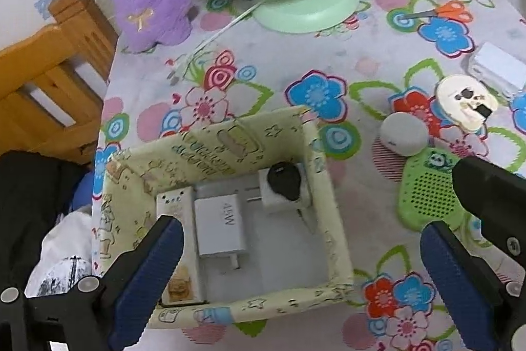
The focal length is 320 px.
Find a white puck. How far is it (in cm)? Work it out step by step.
Position in the image: (403, 133)
Opposite edges: (383, 120), (425, 147)
Size in the image = √((425 − 383)² + (147 − 120)²) = 50 px
Physical size ≈ 5.3 cm
Depth = focal length × physical size / size in the image = 320 × 5.3 / 50 = 33.9 cm
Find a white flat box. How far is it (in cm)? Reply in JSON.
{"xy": [499, 69], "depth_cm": 32.9}
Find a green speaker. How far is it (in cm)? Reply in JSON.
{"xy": [429, 194], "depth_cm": 29.2}
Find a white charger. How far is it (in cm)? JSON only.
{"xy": [219, 225], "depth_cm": 28.0}
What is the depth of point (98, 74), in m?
0.580
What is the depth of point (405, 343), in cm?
23.0
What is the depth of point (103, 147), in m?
0.389
